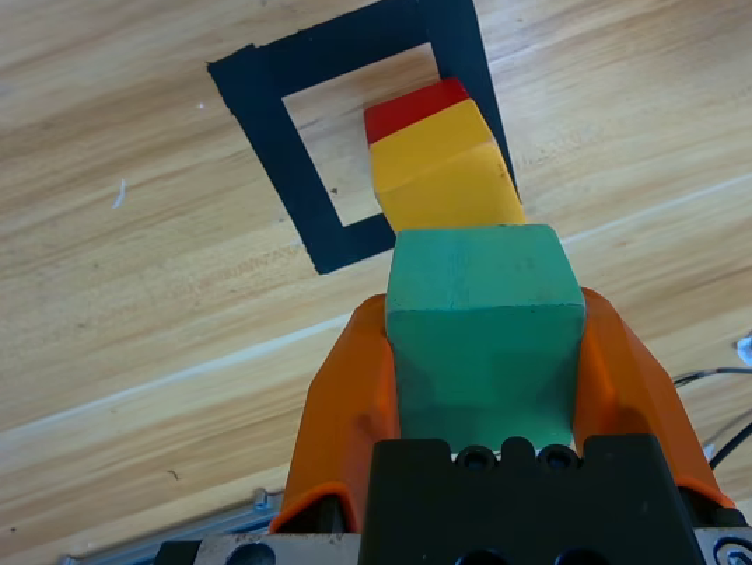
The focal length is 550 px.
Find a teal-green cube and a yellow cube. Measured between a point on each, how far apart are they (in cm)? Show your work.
Teal-green cube: pixel (485, 310), depth: about 11.7 cm
Yellow cube: pixel (439, 170), depth: about 15.8 cm
Offset in the image plane: about 3.9 cm
Depth offset = 15.8 - 11.7 = 4.1 cm
Distance = sqrt(offset in the image plane^2 + depth offset^2) = sqrt(3.9^2 + 4.1^2) = 5.7 cm
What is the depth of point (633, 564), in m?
0.063
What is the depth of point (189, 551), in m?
0.076
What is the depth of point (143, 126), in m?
0.214
